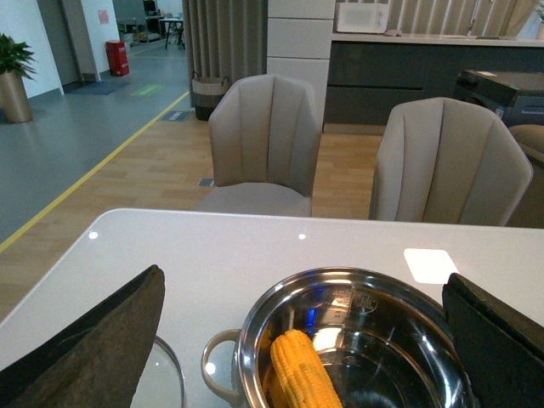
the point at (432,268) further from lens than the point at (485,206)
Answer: No.
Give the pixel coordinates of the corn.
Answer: (302,373)
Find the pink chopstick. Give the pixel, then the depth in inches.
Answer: I don't see a pink chopstick.
